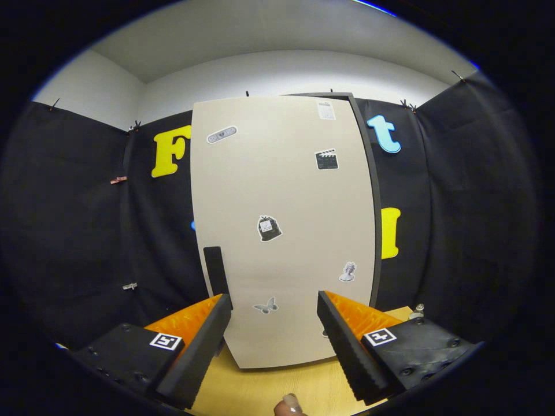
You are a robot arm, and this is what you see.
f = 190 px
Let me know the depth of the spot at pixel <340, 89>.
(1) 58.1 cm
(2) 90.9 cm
2
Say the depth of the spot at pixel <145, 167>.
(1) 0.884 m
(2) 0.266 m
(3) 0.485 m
1
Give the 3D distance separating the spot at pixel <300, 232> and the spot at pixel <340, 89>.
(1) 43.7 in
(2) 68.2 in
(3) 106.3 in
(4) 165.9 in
1
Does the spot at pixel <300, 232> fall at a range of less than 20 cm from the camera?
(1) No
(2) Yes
1
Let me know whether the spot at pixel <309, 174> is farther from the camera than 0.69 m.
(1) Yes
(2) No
2
